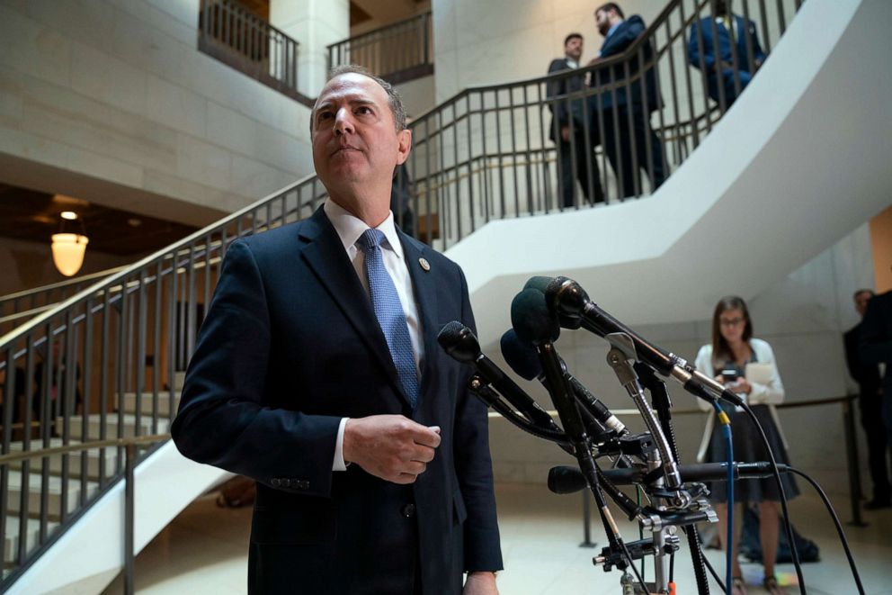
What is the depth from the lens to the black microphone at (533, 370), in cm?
97.0
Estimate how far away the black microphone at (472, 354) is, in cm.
85.9
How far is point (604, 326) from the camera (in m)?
0.83
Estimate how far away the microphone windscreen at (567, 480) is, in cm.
88.8
